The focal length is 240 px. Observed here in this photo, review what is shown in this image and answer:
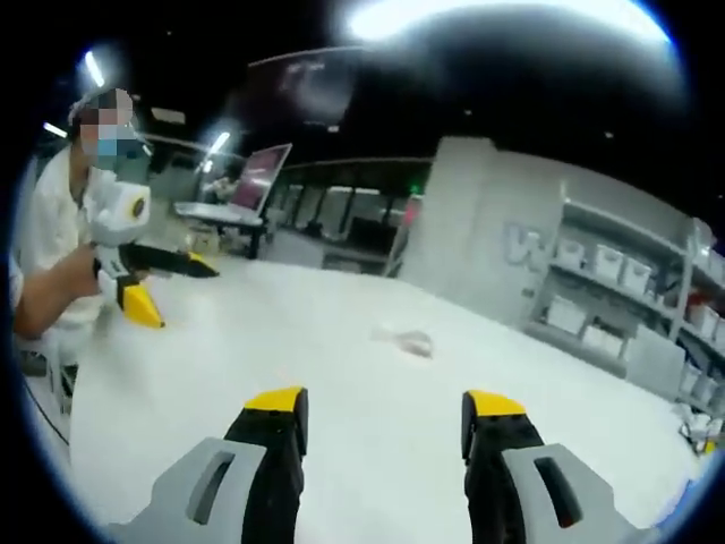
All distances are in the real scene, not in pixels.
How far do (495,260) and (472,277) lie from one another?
0.315m

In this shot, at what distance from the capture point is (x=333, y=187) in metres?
4.049

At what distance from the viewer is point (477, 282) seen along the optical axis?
2440mm

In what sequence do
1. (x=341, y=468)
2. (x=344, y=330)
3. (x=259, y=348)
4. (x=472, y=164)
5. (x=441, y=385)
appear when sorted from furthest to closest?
(x=472, y=164) > (x=344, y=330) > (x=441, y=385) > (x=259, y=348) > (x=341, y=468)

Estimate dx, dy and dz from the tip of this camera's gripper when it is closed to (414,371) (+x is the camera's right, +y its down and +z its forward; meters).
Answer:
(0.047, 0.085, 0.231)

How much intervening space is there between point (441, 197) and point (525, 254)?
117.7cm

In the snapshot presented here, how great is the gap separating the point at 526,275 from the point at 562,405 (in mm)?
2199

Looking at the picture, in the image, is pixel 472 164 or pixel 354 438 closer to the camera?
pixel 354 438

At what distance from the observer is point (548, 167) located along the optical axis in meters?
2.011

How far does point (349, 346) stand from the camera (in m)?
0.381

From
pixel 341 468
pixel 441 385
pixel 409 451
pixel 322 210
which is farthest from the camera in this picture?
pixel 322 210

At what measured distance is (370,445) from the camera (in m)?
0.186

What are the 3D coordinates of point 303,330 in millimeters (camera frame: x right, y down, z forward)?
(-123, 80, 381)

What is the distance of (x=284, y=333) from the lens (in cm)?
34.6

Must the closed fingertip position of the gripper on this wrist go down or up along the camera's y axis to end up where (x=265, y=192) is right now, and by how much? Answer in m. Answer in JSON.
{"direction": "up", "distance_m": 0.310}

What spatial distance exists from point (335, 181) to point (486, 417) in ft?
14.578

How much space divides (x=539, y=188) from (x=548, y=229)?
1.606 ft

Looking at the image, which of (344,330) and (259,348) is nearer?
(259,348)

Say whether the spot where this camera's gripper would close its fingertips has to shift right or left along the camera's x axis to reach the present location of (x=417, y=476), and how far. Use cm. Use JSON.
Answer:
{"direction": "right", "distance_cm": 2.4}

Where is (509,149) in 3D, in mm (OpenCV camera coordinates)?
(1584, -1599, 2239)

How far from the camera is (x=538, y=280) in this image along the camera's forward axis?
6.810 feet

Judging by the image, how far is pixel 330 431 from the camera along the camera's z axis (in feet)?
0.628

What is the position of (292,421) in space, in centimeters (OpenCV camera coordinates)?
(-3.1, 5.2, 7.5)

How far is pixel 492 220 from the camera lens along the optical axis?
2.380 m

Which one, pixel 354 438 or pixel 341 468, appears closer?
pixel 341 468

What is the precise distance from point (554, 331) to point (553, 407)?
6.255 feet

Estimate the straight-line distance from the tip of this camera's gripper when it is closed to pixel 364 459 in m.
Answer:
0.109
